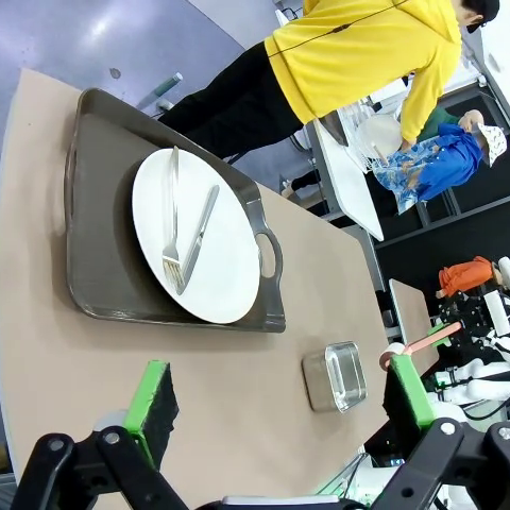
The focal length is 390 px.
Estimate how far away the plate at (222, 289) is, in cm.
52.3
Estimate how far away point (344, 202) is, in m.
1.458
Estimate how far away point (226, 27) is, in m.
3.095
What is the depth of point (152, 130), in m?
0.495
